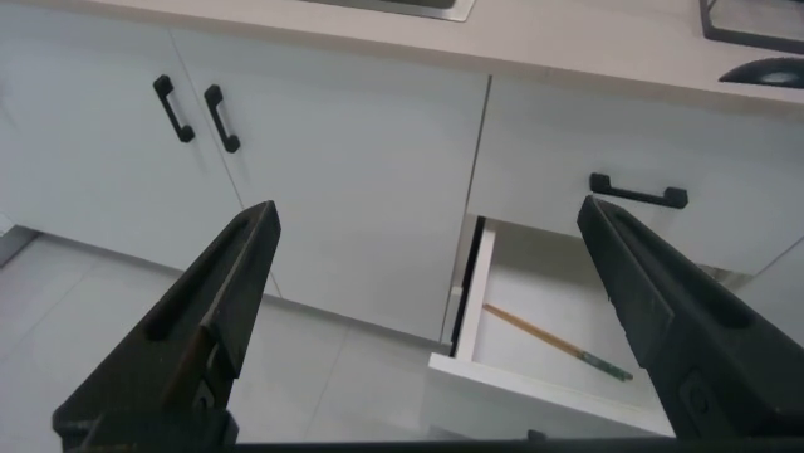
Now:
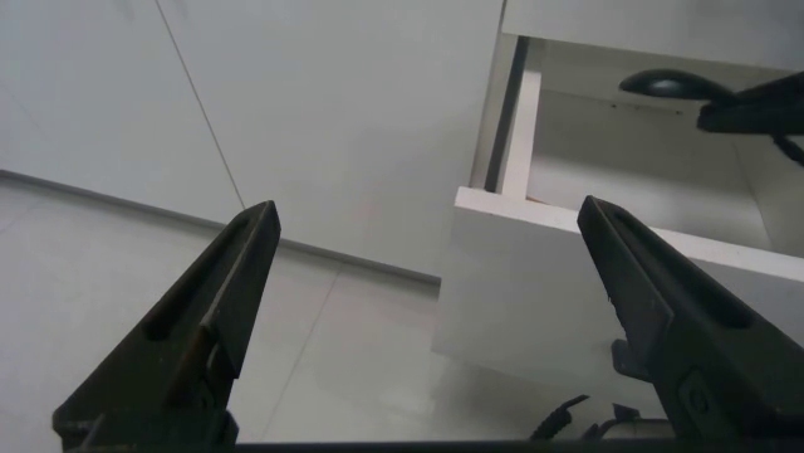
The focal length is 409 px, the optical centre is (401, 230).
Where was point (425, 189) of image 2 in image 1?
[416, 289]
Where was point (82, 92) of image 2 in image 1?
[155, 207]
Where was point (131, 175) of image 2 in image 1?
[184, 257]
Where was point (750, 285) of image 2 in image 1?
[589, 414]
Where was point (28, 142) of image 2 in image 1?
[100, 228]
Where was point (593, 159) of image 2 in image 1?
[540, 265]
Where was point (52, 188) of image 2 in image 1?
[106, 250]
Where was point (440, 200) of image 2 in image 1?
[427, 296]
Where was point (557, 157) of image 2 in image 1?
[513, 264]
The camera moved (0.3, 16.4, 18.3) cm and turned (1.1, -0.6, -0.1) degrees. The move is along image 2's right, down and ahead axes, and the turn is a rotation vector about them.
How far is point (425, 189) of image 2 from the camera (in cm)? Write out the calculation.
In image 1: (416, 289)
Lens distortion: small
Without the rotation = (416, 289) rotated by (-1.1, 0.6, 0.1) degrees = (420, 297)
Disparity in y = 297 - 189 = 108 px
Pixels from centre = 297 - 230 = 67 px
Depth = (focal length * move down - pixels from centre * move ahead) / disparity = (409 * 16.4 - 67 * 18.3) / 108 = (6707.6 - 1226.1) / 108 = 5481.5 / 108 = 50.8 cm
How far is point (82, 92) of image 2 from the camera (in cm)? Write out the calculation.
In image 1: (155, 207)
Lens distortion: small
Without the rotation = (155, 207) rotated by (-1.1, 0.6, 0.1) degrees = (161, 215)
Disparity in y = 215 - 92 = 123 px
Pixels from centre = 215 - 230 = -15 px
Depth = (focal length * move down - pixels from centre * move ahead) / disparity = (409 * 16.4 - (-15) * 18.3) / 123 = (6707.6 - (-274.5)) / 123 = 6982.1 / 123 = 56.8 cm
